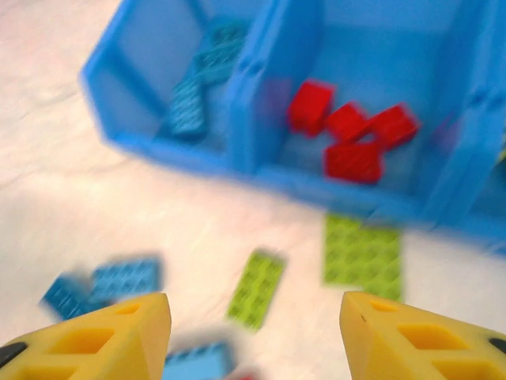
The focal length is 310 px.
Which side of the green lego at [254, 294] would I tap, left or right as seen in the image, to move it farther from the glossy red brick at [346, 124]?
Right.

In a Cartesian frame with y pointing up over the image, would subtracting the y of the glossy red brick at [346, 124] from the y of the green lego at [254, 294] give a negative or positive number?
Negative.

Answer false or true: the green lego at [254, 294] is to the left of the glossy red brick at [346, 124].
True.

